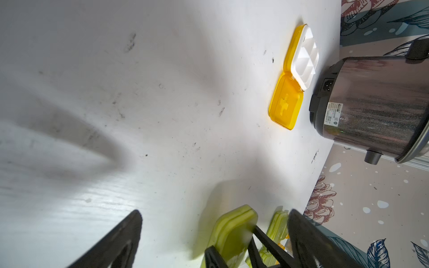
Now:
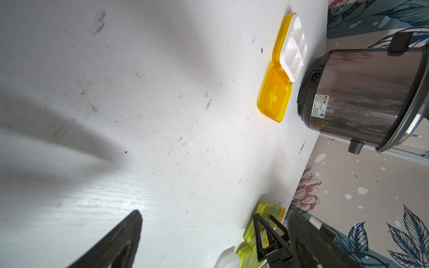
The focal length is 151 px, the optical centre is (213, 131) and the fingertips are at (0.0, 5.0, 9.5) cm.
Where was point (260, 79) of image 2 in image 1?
[271, 87]
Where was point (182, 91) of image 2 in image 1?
[197, 100]
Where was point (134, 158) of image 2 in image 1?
[153, 161]
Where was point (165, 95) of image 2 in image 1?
[182, 104]
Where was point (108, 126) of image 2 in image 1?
[133, 131]
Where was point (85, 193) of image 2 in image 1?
[110, 191]
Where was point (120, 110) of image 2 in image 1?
[143, 117]
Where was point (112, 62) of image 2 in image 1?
[139, 76]
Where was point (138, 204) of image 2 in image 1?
[154, 204]
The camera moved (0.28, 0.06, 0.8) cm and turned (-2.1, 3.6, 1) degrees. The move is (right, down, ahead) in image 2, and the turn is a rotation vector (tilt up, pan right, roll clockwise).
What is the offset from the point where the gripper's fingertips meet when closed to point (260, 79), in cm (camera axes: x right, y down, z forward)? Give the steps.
Same point in image 1: (271, 87)
Lens distortion: small
Corrected for the turn = (271, 87) rotated by (2.1, -3.6, -1) degrees = (260, 81)
Disparity in y = 81 - 79 = 2 px, too small to triangulate
Depth by eye ≈ 21.7 cm
Right of the camera ≈ 6.8 cm
Down from the camera ≈ -7.0 cm
Offset = (right, down, depth) - fingertips = (6.8, -7.0, 21.7) - (0.0, 5.0, 9.5) = (6.8, -12.0, 12.2) cm
Between the fingers? no
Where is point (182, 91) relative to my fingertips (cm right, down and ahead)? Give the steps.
Same point in image 1: (197, 100)
Lens distortion: small
Corrected for the turn = (197, 100) rotated by (2.1, -3.6, -1) degrees = (187, 94)
Disparity in x = 187 - 182 = 5 px, too small to triangulate
Depth by eye ≈ 12.8 cm
Right of the camera ≈ -2.6 cm
Down from the camera ≈ -3.2 cm
Offset = (right, down, depth) - fingertips = (-2.6, -3.2, 12.8) - (0.0, 5.0, 9.5) = (-2.6, -8.2, 3.3) cm
Between the fingers? no
